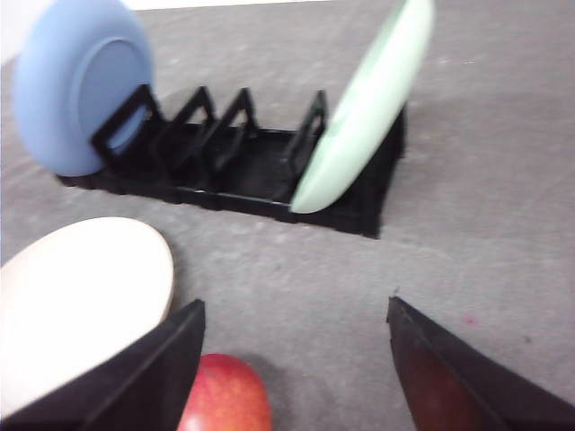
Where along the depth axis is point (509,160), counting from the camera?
37.9 cm from the camera.
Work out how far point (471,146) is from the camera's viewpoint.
That's 40.1 cm.
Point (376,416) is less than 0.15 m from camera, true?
no
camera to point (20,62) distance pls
33.8 cm, roughly.
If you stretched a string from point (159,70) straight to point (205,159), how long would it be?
Looks like 34.5 cm.
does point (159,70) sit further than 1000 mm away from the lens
no
